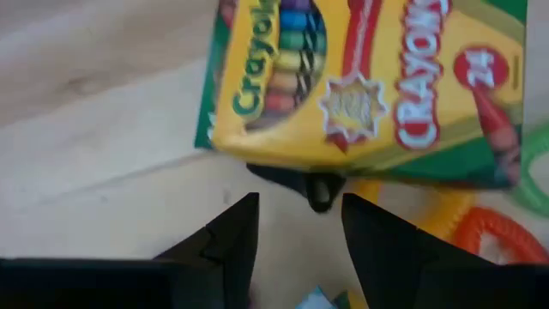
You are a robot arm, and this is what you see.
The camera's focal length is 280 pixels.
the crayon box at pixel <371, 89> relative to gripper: 2.1cm to the right; 4.4cm up; 0.3cm back
